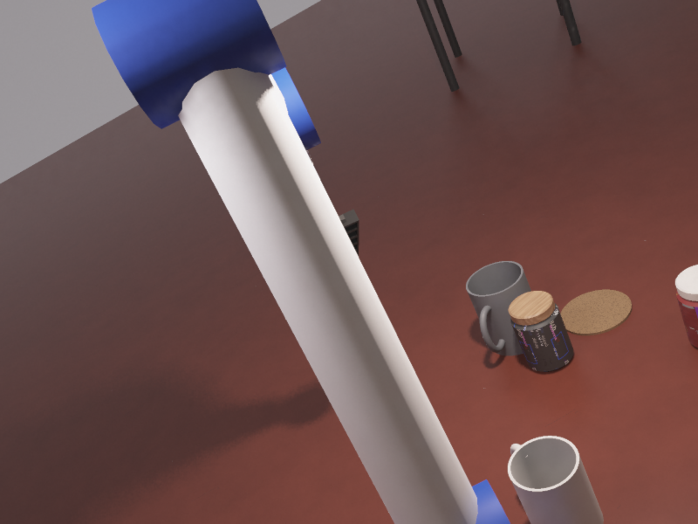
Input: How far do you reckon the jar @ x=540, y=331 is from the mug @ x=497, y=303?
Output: 8 cm
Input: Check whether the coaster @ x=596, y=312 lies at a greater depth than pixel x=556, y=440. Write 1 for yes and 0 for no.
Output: 1
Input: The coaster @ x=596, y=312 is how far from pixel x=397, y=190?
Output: 81 cm
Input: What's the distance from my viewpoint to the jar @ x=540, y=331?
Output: 100 cm
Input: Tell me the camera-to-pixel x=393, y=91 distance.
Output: 262 cm
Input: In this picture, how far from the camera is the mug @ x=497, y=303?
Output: 106 cm
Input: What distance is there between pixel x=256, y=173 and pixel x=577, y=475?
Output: 47 cm
